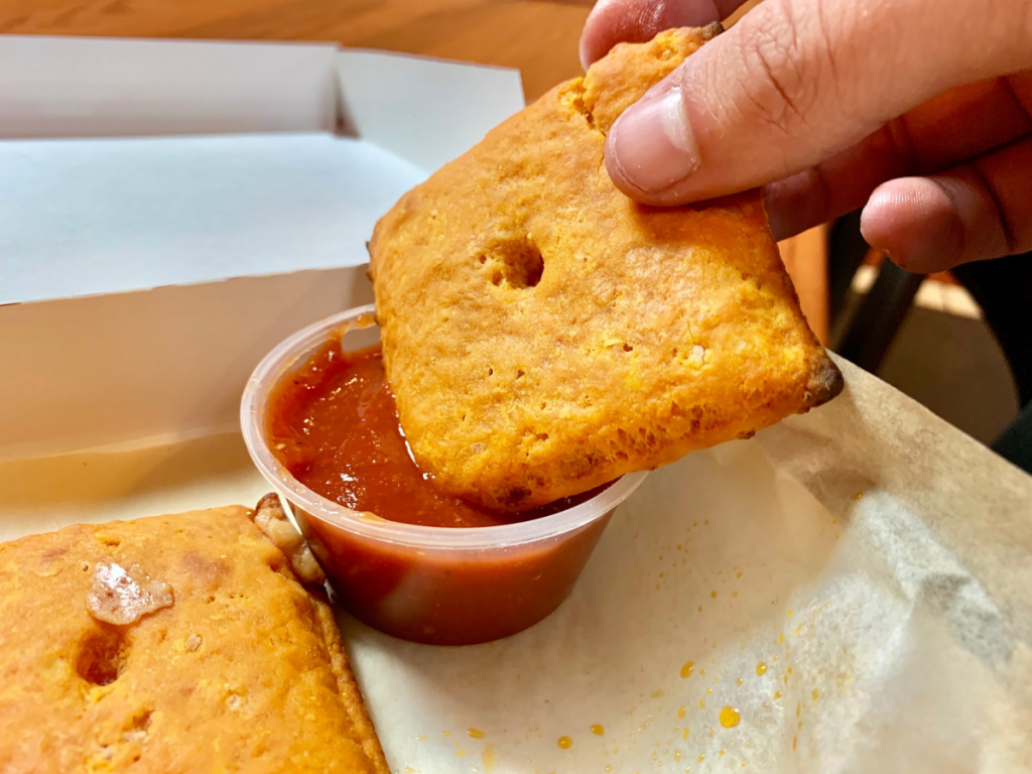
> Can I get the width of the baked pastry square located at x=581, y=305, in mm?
65 millimetres.
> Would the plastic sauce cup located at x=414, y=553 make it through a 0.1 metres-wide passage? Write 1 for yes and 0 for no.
1
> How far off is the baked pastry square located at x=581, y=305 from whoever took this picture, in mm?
139 millimetres.
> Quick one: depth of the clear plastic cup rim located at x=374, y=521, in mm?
147 millimetres.
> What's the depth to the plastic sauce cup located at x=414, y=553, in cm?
15.1 centimetres.
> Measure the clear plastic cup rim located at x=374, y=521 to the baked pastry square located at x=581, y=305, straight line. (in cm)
4.5 centimetres.
